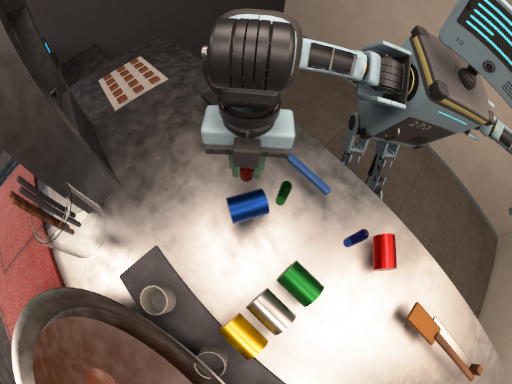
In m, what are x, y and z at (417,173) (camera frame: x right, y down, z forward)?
(1.686, -0.193, 1.796)

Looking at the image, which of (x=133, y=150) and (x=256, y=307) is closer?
(x=256, y=307)

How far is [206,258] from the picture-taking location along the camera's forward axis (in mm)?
491

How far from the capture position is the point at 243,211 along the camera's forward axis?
19.17 inches

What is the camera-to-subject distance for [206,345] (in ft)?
1.290

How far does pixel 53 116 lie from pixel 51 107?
2.1 centimetres

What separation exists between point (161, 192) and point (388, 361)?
2.626 feet

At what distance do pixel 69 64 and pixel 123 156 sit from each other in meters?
1.432

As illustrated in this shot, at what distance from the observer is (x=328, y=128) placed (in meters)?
1.928

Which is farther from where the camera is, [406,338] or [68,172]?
[406,338]

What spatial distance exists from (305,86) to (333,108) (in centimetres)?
42.6

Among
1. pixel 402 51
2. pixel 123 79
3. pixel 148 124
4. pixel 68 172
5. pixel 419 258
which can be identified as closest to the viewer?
pixel 68 172

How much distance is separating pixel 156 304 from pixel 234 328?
0.649 feet

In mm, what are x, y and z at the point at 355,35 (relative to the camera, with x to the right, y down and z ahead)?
(1170, -1840, 1863)

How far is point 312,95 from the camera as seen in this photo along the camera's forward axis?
213.1cm

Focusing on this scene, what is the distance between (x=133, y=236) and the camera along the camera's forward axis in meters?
0.497

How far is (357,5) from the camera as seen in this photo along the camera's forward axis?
5.081 ft

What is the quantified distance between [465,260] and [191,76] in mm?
2816

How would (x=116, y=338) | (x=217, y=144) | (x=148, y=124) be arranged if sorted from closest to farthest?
(x=217, y=144) → (x=116, y=338) → (x=148, y=124)

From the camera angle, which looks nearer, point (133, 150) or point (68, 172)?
point (68, 172)

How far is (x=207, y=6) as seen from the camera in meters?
1.606

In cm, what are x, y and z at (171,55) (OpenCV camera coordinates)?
(-42.4, -68.5, 86.9)

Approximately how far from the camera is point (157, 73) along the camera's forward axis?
785mm
